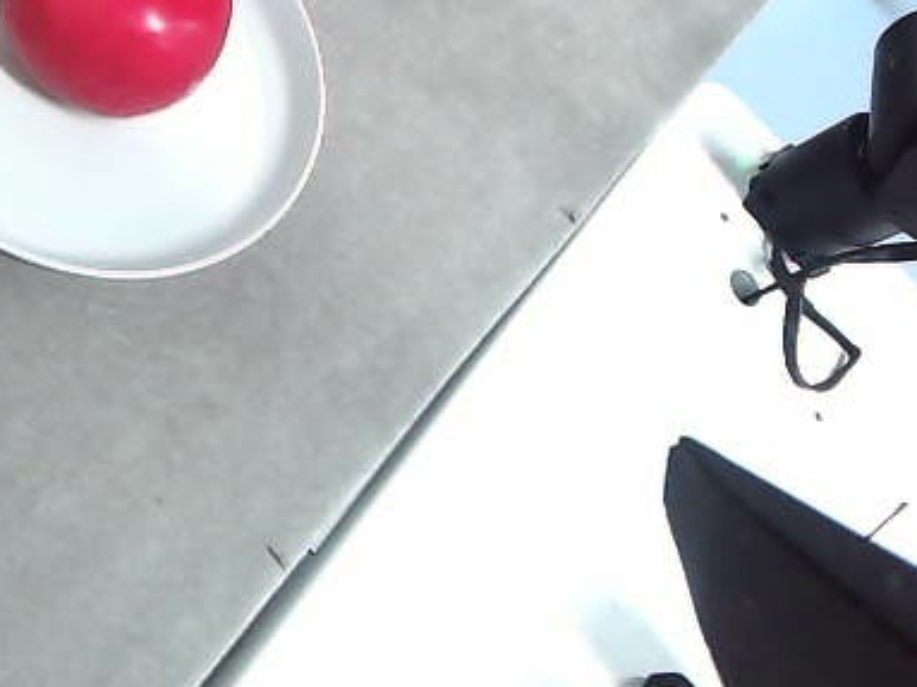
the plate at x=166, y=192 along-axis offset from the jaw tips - 28 centimeters
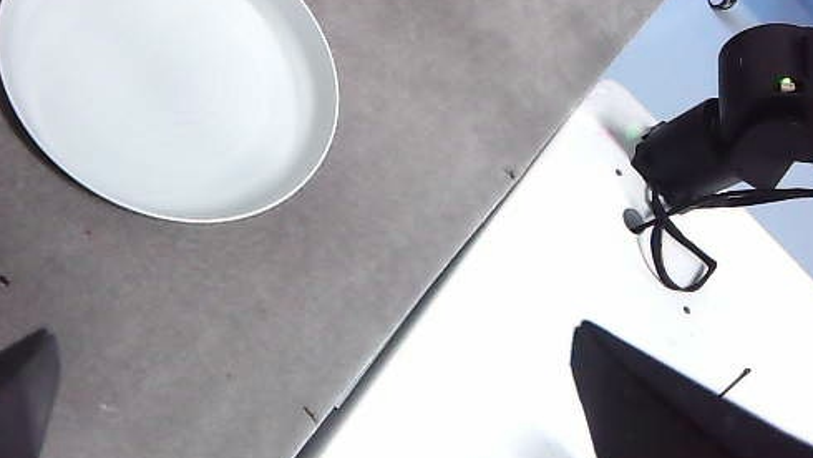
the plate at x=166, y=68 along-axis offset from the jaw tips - 31 centimeters
